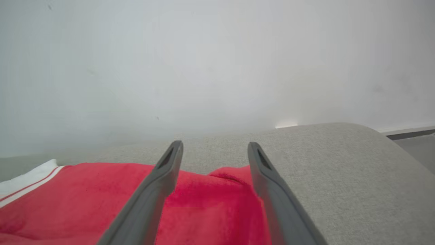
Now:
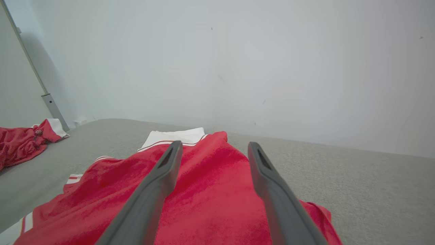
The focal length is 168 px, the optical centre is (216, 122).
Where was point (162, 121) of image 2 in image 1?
[50, 142]
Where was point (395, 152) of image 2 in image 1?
[294, 119]
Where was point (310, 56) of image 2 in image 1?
[193, 39]
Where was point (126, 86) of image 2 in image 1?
out of view
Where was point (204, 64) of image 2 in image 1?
[70, 63]
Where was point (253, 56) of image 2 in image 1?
[128, 45]
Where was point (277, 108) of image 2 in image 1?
[179, 100]
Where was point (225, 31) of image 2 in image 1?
[79, 16]
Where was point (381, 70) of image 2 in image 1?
[266, 46]
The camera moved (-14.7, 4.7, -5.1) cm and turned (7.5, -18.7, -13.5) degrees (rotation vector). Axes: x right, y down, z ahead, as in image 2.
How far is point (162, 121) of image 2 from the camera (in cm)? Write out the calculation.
In image 1: (50, 142)
Lens distortion: too large to triangulate
Depth ~ 82.4 cm
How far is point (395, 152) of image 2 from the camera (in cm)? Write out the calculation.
In image 1: (294, 119)
Lens distortion: too large to triangulate
Depth ~ 51.4 cm
